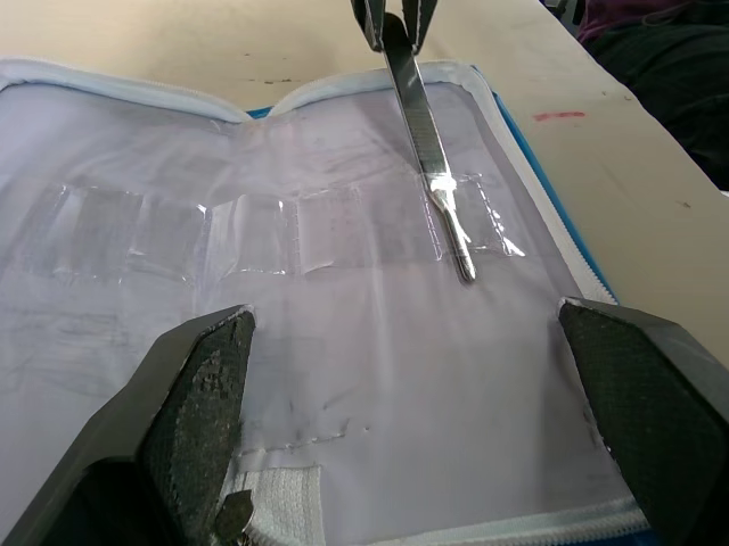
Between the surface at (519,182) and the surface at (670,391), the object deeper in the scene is the surface at (519,182).
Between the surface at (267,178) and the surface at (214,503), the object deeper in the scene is the surface at (267,178).
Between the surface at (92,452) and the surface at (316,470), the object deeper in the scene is the surface at (316,470).
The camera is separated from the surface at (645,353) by 7.0 cm.
